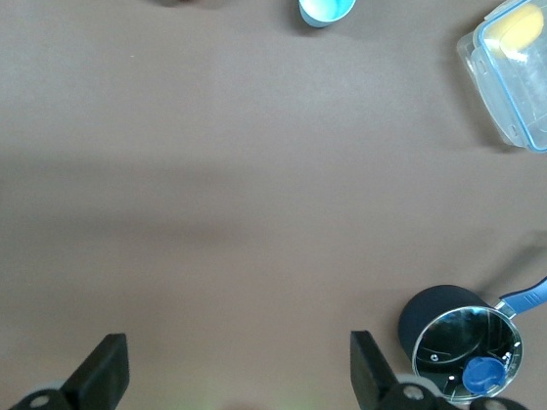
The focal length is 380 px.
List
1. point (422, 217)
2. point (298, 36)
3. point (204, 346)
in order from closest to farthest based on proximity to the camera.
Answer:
1. point (298, 36)
2. point (422, 217)
3. point (204, 346)

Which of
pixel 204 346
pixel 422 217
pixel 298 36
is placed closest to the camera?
pixel 298 36

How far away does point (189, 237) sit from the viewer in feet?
2.06

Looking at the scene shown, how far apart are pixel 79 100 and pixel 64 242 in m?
0.24

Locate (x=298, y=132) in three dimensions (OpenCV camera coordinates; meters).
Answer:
(0.039, -0.113, 0.591)

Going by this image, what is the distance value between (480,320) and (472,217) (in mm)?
166

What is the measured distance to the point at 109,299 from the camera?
650mm

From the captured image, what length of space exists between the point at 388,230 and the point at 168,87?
419 millimetres

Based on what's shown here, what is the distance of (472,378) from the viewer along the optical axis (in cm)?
54.9

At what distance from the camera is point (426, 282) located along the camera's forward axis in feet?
2.15

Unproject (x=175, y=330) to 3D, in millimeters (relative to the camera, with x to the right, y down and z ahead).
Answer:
(-173, 221, 666)

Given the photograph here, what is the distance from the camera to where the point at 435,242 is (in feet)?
2.09

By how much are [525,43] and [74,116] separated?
66.4 cm

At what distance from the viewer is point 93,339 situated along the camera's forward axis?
66.7cm

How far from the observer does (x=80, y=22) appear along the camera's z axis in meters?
0.55

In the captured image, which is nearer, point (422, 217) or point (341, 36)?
point (341, 36)

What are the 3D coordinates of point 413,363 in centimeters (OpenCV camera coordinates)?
(21.5, 24.4, 58.8)

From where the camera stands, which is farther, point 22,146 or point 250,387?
point 250,387

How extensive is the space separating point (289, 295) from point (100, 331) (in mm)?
341

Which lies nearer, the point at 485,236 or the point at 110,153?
the point at 110,153

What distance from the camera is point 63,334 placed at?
664mm

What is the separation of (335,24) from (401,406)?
560 mm

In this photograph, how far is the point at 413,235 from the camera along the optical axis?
63.4 centimetres
